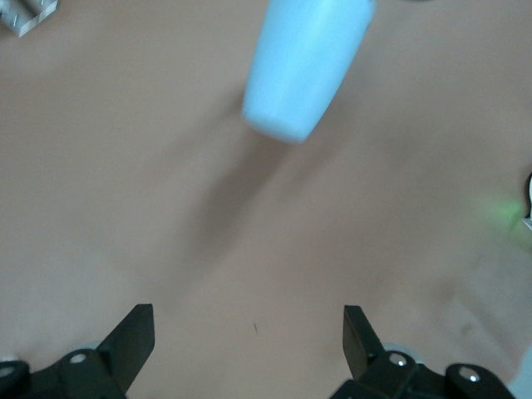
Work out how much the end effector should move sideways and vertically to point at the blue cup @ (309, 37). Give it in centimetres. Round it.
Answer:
right 4; up 19
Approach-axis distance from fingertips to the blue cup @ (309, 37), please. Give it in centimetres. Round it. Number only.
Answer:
12
